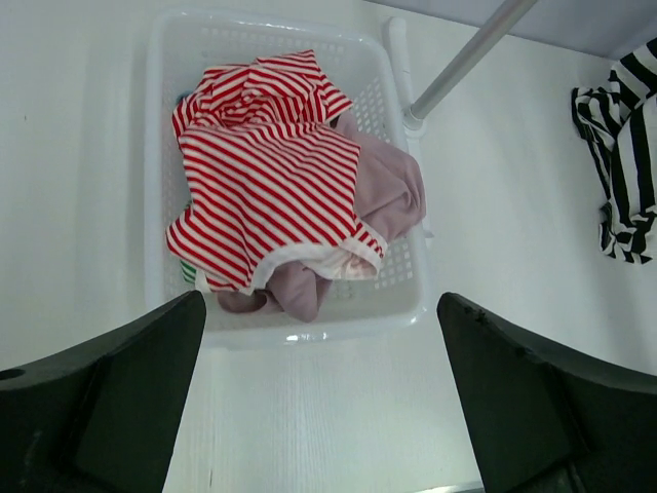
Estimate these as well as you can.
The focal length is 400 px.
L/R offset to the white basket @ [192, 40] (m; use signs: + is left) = +0.15
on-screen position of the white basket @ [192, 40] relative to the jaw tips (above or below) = above
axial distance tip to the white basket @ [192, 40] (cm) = 37
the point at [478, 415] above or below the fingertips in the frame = below
